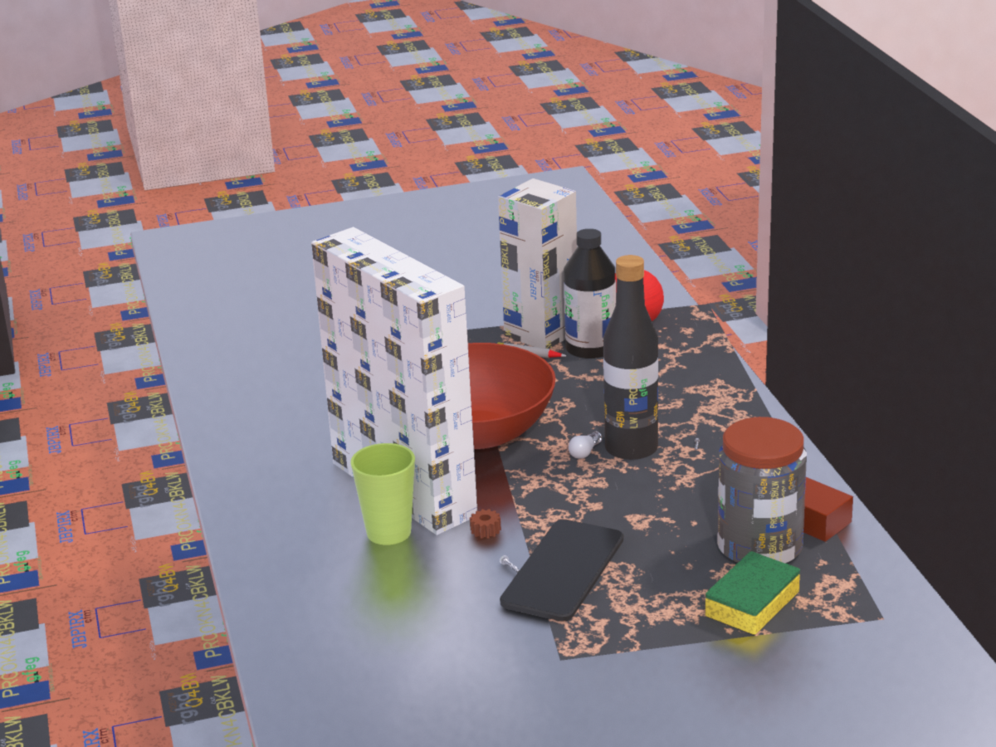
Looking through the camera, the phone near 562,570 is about 1.9 m away.
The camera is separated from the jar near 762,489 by 1.8 m.
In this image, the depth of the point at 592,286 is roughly 2.2 m.
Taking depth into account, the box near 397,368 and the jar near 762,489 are 0.4 m apart.
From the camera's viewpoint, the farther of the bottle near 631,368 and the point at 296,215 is the point at 296,215.
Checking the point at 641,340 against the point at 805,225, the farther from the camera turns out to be the point at 805,225.
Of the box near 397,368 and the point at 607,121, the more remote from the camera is the point at 607,121.
